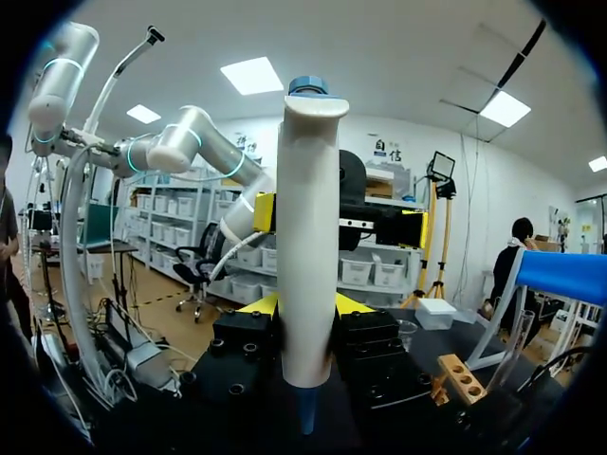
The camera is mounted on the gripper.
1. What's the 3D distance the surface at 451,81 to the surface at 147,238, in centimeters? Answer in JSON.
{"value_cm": 456.8}
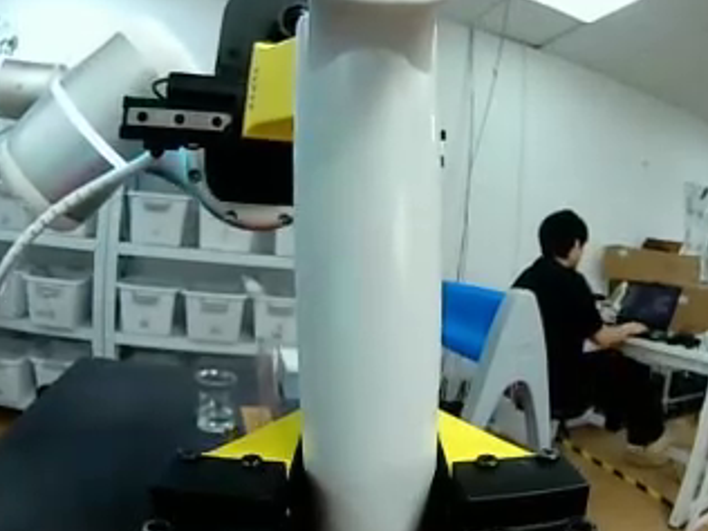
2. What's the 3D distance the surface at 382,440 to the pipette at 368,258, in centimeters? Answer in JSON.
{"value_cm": 3.0}
